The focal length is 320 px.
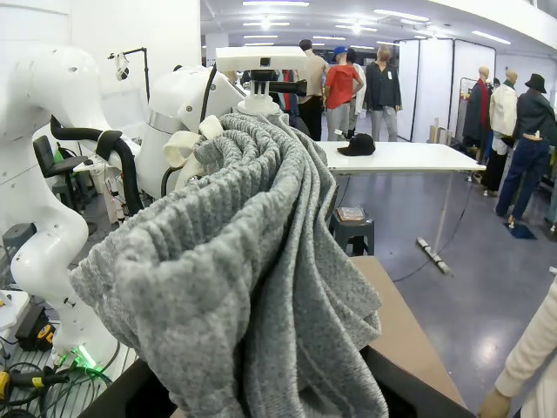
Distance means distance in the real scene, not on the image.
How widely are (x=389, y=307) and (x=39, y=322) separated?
1.01m

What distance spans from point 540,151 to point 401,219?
159.3cm

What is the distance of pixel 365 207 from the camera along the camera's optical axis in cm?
311.7

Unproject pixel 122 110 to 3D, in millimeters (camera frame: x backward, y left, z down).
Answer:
(-2152, 1204, -843)

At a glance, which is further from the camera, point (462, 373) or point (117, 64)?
point (117, 64)

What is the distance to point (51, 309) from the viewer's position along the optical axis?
85.2cm

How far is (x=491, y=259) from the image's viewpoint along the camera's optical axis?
2.19 m

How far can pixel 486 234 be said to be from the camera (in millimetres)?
2520

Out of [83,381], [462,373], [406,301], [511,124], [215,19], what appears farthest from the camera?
[215,19]

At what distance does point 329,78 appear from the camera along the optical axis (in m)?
3.48

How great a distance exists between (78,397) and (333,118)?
3677 millimetres

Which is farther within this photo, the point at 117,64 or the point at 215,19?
the point at 215,19

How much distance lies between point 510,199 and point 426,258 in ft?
4.47

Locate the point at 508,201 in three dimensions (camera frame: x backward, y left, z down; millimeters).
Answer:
(-2645, -2378, -179)

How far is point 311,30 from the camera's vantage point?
5.29 meters

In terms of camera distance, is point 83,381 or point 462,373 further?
point 462,373

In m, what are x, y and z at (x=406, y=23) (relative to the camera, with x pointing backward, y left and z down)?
(-4.752, -2.401, -3.623)

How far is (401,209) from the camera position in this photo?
3057mm

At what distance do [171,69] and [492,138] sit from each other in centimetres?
394.5

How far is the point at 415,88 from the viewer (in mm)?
5157

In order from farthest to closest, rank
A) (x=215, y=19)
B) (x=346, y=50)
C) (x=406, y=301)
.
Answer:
(x=215, y=19), (x=346, y=50), (x=406, y=301)

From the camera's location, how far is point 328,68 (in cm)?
359.9

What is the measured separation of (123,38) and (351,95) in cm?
288.6
